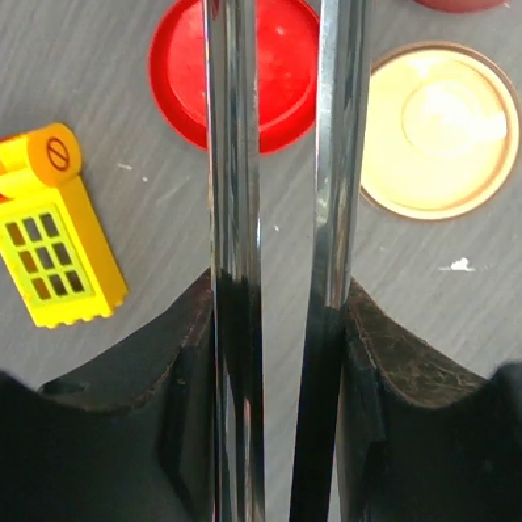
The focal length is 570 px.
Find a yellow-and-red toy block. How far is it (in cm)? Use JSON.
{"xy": [13, 177], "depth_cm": 36.3}
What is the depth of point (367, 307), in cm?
11.2
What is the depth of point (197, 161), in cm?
40.0
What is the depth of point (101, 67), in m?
0.399
